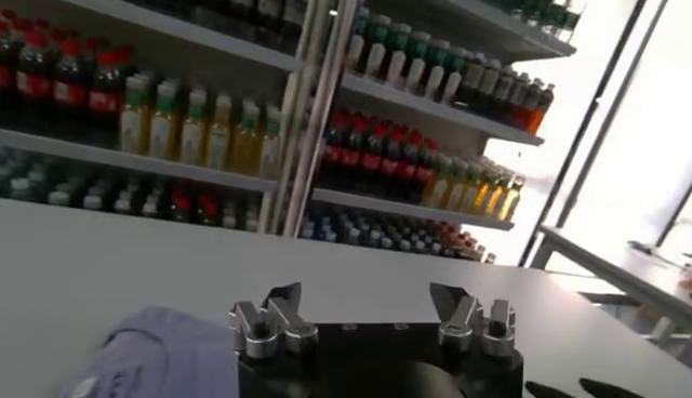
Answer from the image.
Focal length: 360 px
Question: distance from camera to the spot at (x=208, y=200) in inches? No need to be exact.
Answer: 43 inches

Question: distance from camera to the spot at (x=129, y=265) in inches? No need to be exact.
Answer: 16 inches

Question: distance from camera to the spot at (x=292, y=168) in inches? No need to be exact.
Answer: 40 inches

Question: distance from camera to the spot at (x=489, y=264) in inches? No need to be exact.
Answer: 29 inches

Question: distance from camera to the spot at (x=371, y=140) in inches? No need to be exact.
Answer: 46 inches

